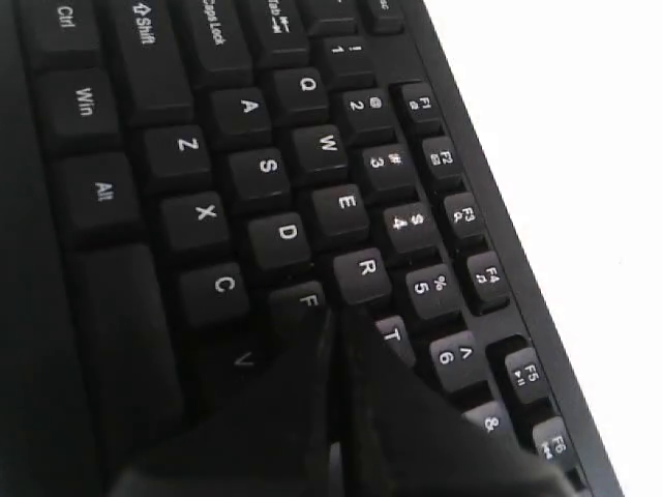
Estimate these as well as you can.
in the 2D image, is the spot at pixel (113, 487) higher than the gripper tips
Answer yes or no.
No
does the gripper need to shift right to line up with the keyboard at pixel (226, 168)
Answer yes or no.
No
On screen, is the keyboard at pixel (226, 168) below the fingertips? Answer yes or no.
No
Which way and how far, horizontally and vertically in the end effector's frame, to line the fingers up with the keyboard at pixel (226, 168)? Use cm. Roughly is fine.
Left by 3 cm, up by 4 cm
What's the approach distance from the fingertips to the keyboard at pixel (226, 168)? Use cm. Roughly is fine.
3 cm
